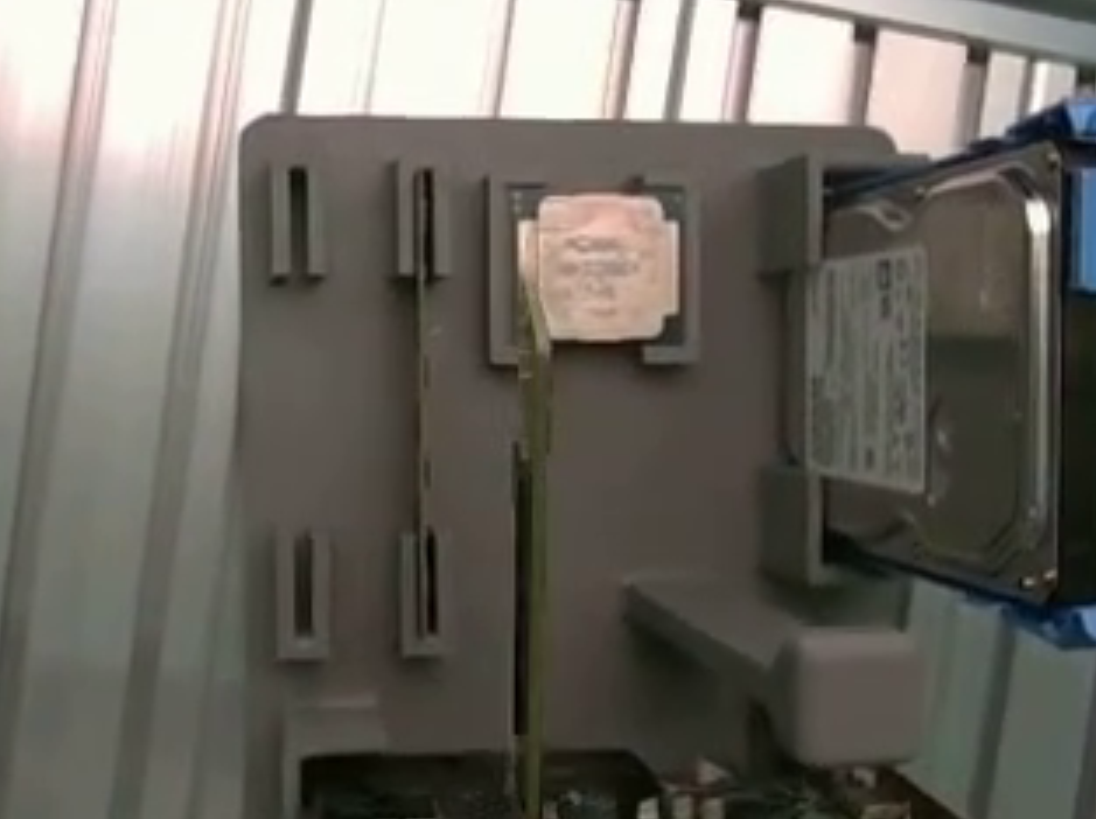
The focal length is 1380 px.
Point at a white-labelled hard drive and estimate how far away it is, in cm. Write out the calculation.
Position in the image: (936, 418)
Edge pixels: (967, 589), (993, 139)
Span in the image = √((993 − 967)² + (589 − 139)²) = 451 px
Real span ≈ 10.7 cm
Depth = focal length × real span ÷ span in the image = 1380 × 10.7 ÷ 451 = 32.7 cm
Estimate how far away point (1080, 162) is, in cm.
29.0
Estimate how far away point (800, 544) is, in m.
0.41
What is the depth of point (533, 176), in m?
0.41
